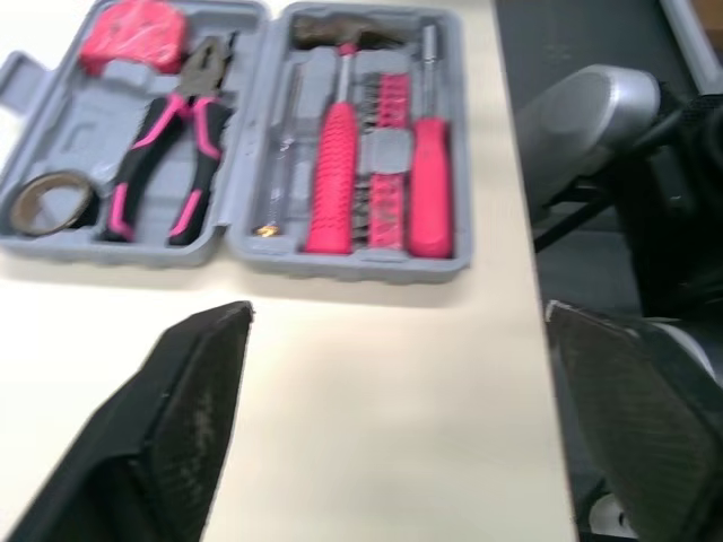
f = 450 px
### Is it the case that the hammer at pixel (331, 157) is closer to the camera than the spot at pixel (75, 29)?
Yes

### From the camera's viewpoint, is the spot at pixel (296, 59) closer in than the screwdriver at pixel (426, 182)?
No

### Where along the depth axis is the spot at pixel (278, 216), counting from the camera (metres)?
0.226 m

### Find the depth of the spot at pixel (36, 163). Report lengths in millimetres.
239 mm

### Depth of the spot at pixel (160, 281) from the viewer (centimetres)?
22.5 cm

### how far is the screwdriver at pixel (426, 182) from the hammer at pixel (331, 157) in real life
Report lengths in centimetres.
5.4 cm

